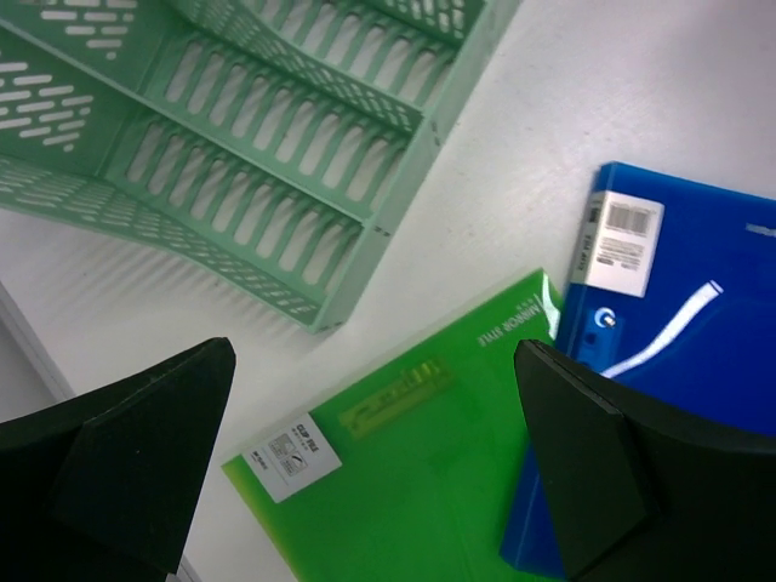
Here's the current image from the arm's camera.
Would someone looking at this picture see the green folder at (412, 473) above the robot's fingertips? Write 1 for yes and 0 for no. 0
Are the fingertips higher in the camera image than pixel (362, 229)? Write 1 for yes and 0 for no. 0
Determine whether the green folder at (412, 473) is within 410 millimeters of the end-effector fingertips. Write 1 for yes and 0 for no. 1
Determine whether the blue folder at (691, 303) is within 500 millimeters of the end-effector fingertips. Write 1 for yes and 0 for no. 1
